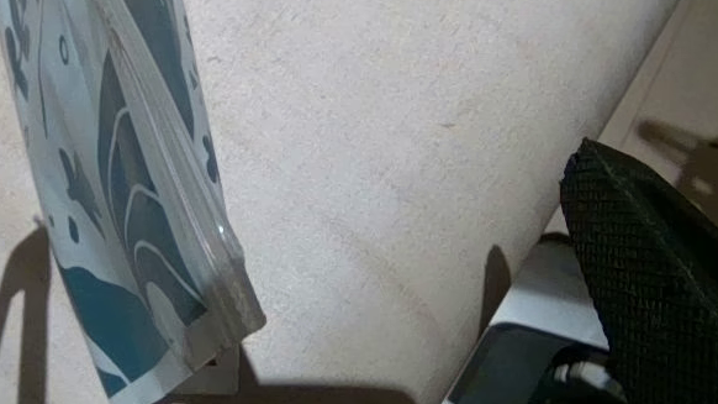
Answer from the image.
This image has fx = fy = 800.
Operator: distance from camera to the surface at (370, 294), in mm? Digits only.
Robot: 171
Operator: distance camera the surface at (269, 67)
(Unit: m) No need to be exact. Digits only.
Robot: 0.18
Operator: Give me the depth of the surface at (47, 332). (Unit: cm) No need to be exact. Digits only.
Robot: 16
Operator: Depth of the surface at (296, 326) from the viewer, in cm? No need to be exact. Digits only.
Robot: 17
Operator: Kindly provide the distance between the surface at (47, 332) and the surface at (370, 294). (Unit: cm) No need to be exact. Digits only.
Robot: 7
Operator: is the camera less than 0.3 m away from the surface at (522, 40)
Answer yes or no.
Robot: Yes
